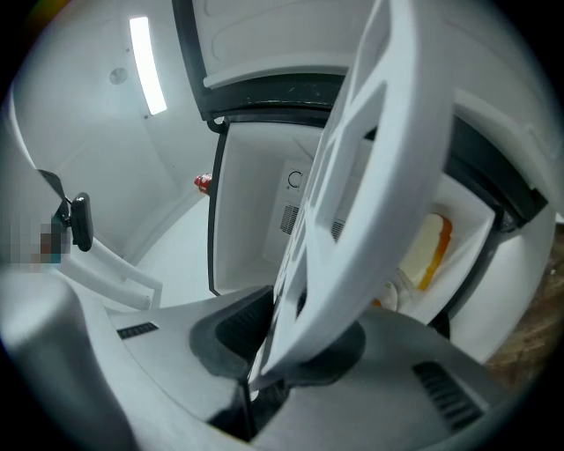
<question>Give me the depth of point (227, 140). Answer in a sentence.</question>
<answer>In camera coordinates, point (227, 140) has a depth of 7.5 inches.</answer>
<question>How much distance separates the camera from point (242, 257)? Answer in a sentence.</question>
<answer>The camera depth at point (242, 257) is 14.5 inches.</answer>
<question>Which is the far one, point (206, 204) or point (233, 204)? Answer in a sentence.</question>
<answer>Seen from the camera, of point (206, 204) and point (233, 204) the further one is point (206, 204).</answer>
<question>From where this photo was taken, how far away is point (264, 256)? Answer in a sentence.</question>
<answer>Along the camera's viewing axis, point (264, 256) is 18.4 inches out.</answer>
<question>What distance separates point (213, 258) from the camera? Answer in a sentence.</question>
<answer>By my estimate, point (213, 258) is 10.8 inches from the camera.</answer>
<question>Give me the range from the camera to point (202, 200). Answer in a sentence.</question>
<answer>Seen from the camera, point (202, 200) lies at a depth of 59.6 inches.</answer>
<question>Distance from point (242, 257) to point (233, 204)? Answer in a sentence.</question>
<answer>The Euclidean distance from point (233, 204) to point (242, 257) measures 6.8 inches.</answer>
